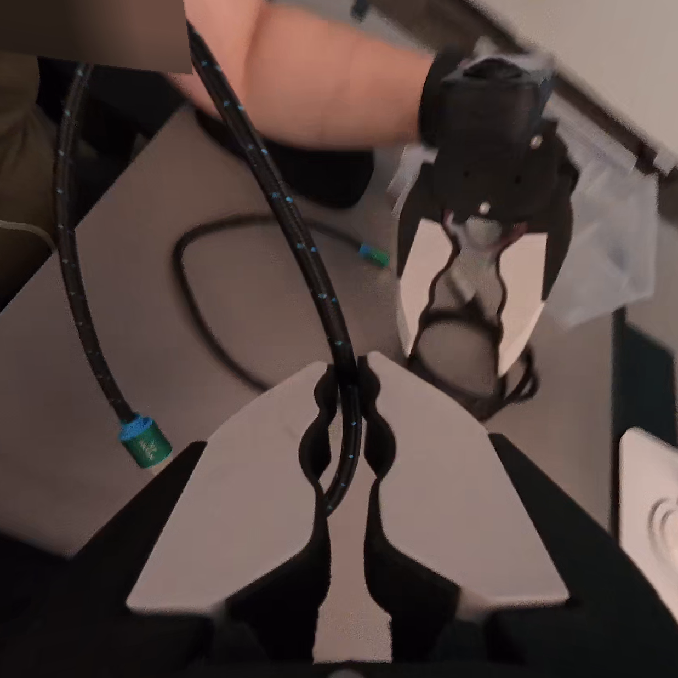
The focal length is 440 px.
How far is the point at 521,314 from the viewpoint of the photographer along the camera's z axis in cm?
28.1

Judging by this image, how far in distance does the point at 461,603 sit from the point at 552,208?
0.852 ft

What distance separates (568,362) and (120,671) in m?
0.565

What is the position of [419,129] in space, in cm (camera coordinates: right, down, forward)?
(6.7, -16.7, 38.3)

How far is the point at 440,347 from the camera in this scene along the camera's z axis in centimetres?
46.0

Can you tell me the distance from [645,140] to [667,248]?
2.572 m

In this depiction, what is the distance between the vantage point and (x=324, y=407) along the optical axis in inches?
4.48

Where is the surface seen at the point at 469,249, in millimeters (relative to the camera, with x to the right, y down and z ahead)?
(158, -102, 543)

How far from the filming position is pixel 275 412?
0.336ft

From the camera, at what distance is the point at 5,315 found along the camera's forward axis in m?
0.322

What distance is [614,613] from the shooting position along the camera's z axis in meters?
0.057

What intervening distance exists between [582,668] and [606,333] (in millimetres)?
621

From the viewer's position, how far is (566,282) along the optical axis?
19.67 inches

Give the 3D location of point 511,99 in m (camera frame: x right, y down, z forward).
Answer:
(0.070, -0.094, 0.189)

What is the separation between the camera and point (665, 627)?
2.15 inches

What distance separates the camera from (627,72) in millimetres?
2525

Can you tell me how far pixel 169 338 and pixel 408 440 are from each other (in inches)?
12.01
